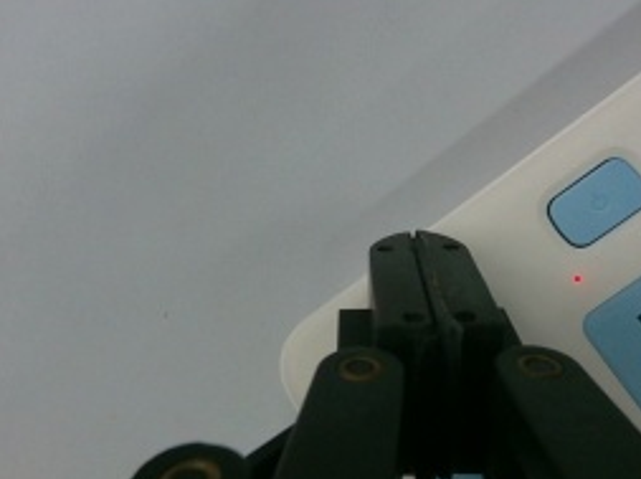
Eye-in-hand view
width of the blue switch at (606, 196) in scene: 0.4 in.
the blue switch at (606, 196) depth: 4.1 in.
longest extent of the blue switch at (606, 196): 0.7 in.
